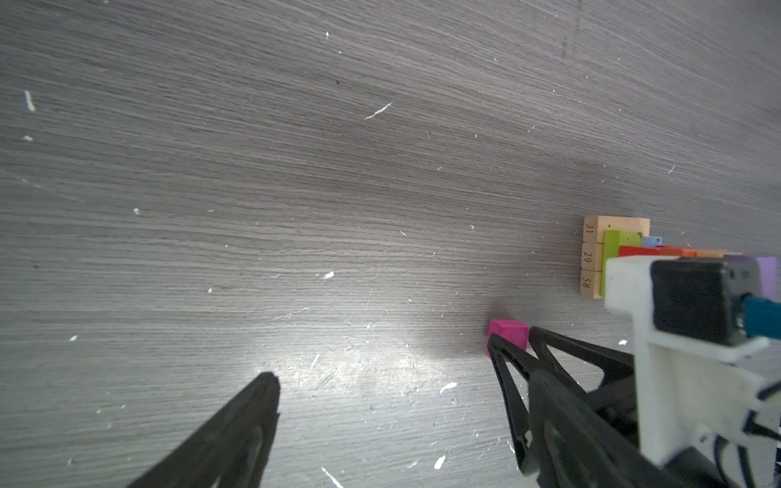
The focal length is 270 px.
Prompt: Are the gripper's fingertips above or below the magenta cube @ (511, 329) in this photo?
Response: below

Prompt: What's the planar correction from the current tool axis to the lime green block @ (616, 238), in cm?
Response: 19.9cm to the right, 2.7cm down

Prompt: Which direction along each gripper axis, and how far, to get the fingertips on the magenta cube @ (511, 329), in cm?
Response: 9.3cm to the right, 8.0cm down, 10.5cm forward

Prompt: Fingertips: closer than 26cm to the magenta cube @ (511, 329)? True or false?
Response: true

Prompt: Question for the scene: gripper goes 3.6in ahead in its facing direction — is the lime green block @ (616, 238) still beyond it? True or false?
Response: true

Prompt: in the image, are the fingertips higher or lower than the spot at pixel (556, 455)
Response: higher

